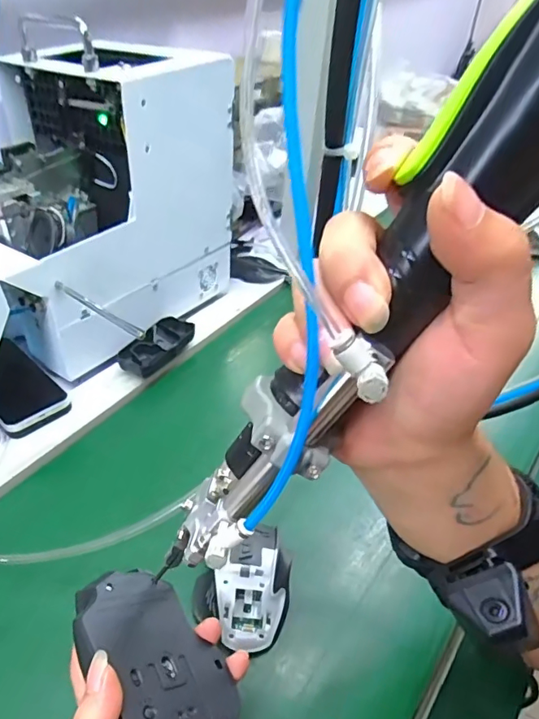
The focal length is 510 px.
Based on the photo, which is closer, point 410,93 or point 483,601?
point 483,601

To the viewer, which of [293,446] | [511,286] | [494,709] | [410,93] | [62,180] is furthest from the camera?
[410,93]

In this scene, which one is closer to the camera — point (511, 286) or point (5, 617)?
point (511, 286)

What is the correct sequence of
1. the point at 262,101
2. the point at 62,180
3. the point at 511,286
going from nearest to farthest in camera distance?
the point at 511,286, the point at 62,180, the point at 262,101

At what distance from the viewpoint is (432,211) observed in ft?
0.544

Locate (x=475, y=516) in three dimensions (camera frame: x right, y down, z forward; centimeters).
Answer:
(9.7, 7.7, 24.6)

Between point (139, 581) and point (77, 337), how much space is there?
39.6 centimetres

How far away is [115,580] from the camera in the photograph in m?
0.262

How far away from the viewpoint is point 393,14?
185.2cm

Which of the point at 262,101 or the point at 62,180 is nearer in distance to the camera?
the point at 62,180

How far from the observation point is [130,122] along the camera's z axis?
21.29 inches

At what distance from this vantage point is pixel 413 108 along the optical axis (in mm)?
1553

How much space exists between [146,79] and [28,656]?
523mm

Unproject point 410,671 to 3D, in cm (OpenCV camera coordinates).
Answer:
(10.9, 24.1, 36.7)

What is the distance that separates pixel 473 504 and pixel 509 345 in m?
0.095

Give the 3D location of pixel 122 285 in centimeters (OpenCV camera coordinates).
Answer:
(-17.3, -7.9, 60.0)

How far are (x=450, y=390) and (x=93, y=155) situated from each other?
0.547 metres

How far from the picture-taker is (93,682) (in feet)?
0.654

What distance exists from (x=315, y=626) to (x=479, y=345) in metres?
0.301

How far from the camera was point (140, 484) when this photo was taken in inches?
21.27

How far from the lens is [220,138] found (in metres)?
0.647

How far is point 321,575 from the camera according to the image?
1.357 ft

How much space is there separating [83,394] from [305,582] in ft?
1.083
